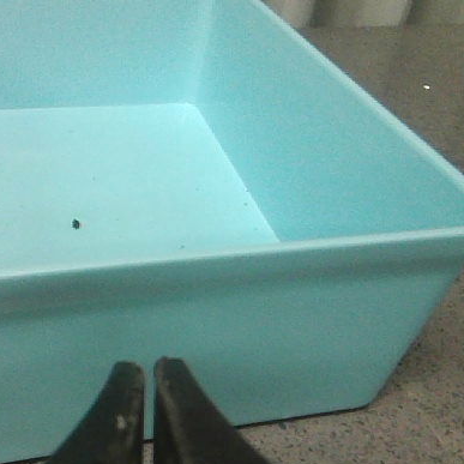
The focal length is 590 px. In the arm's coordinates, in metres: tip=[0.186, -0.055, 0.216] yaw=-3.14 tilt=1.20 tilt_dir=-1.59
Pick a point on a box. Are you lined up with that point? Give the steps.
Box: at (25, 194)
Going straight down, the gripper lands: below the image
Error right in the image ≈ -0.062 m
Error up in the image ≈ 0.225 m
Image right, in the arm's axes = (cos(yaw), sin(yaw)) = (cos(-3.14), sin(-3.14)) = (-1.000, -0.002)
Image up, in the arm's axes = (-sin(yaw), cos(yaw)) = (0.002, -1.000)
Move = error right × image right + error up × image up = -0.062 × (-1.000, -0.002) + 0.225 × (0.002, -1.000) = (0.062, -0.225) m
Target = tip + move = (0.186, -0.055) + (0.062, -0.225) = (0.248, -0.280) m
Distance to move = √(0.062² + (-0.225)²) = 0.233 m
Lined up (within 0.02 m)? 0.233 ≥ 0.02, so no
